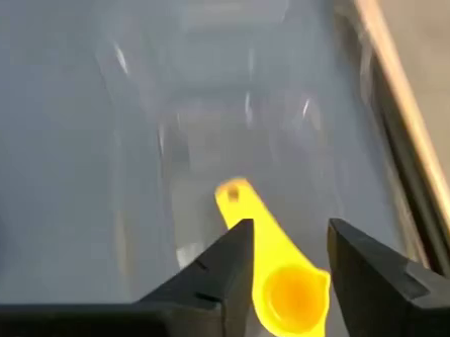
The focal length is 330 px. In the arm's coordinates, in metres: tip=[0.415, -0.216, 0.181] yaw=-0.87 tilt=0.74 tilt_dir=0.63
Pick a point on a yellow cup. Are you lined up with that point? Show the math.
Yellow cup: at (284, 278)
Going straight down, the gripper lands at: (268, 280)
Offset right in the picture ≈ 0.012 m
Offset up in the picture ≈ 0.002 m
Picture right, in the arm's axes = (cos(yaw), sin(yaw)) = (cos(-0.87), sin(-0.87)) = (0.645, -0.764)
Picture up, in the arm's axes = (-sin(yaw), cos(yaw)) = (0.764, 0.645)
Move = offset right · picture right + offset up · picture up = 0.012 · (0.645, -0.764) + 0.002 · (0.764, 0.645) = (0.009, -0.008) m
Target = tip + move = (0.415, -0.216) + (0.009, -0.008) = (0.424, -0.224) m
Length of the move = √(0.009² + (-0.008)²) = 0.012 m
Lined up (within 0.02 m)? 0.012 < 0.02, so yes
